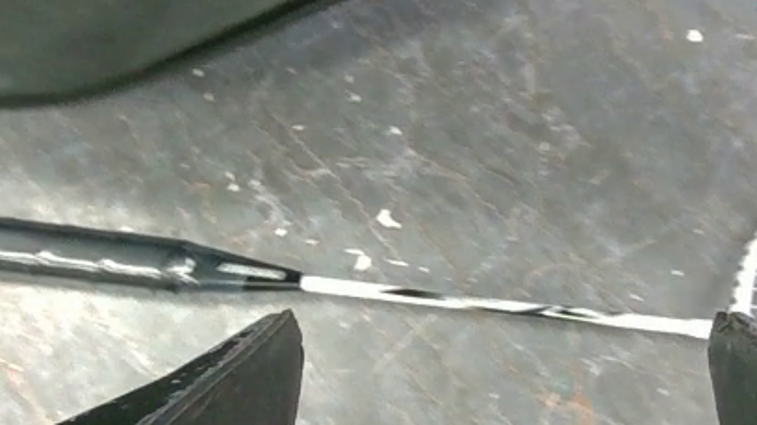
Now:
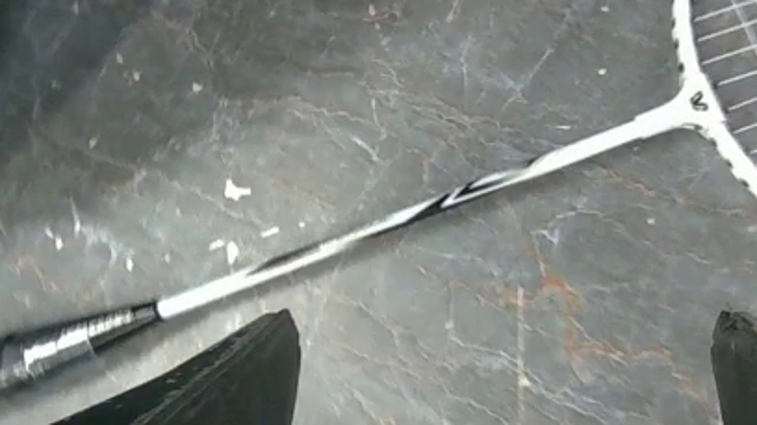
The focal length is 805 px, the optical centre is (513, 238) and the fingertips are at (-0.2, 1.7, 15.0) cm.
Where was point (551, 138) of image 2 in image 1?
[625, 302]
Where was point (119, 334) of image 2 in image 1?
[264, 285]
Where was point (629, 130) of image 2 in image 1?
[684, 326]
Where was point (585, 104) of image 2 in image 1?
[656, 289]
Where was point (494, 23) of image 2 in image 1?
[622, 201]
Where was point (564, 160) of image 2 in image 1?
[633, 324]
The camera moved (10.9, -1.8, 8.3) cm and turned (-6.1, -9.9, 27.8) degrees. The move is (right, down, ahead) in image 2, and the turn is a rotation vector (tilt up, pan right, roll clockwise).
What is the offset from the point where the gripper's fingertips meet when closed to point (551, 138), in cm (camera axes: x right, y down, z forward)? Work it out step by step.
Match in image 1: (625, 302)
Lens distortion: small
Corrected for the turn = (625, 302) rotated by (6.1, 9.9, -27.8) degrees = (764, 124)
Disparity in x = 764 - 551 = 213 px
Pixels from centre = 764 - 513 = 251 px
Depth = (focal length * move right - pixels from centre * move ahead) / disparity = (805 * 10.9 - 251 * 8.3) / 213 = (8774.5 - 2083.3) / 213 = 6691.2 / 213 = 31.4 cm
Right of the camera = (x - centre x) * depth / focal length = (551 - 513) * 31.4 / 805 = 1.5 cm
Down from the camera = (y - centre y) * depth / focal length = (138 - 238) * 31.4 / 805 = -3.9 cm
Offset = (right, down, depth) - fingertips = (1.5, -3.9, 31.4) - (-0.2, 1.7, 15.0) = (1.7, -5.6, 16.4) cm
Between the fingers? no
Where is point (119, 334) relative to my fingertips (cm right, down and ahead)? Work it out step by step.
Match in image 1: (264, 285)
Lens distortion: small
Corrected for the turn = (264, 285) rotated by (6.1, 9.9, -27.8) degrees = (434, 276)
Disparity in x = 434 - 119 = 315 px
Pixels from centre = 434 - 513 = -79 px
Depth = (focal length * move right - pixels from centre * move ahead) / disparity = (805 * 10.9 - (-79) * 8.3) / 315 = (8774.5 - (-655.7)) / 315 = 9430.2 / 315 = 29.9 cm
Right of the camera: about -14.8 cm
Down from the camera: about 3.6 cm
Offset = (right, down, depth) - fingertips = (-14.8, 3.6, 29.9) - (-0.2, 1.7, 15.0) = (-14.6, 1.9, 14.9) cm
Between the fingers? no
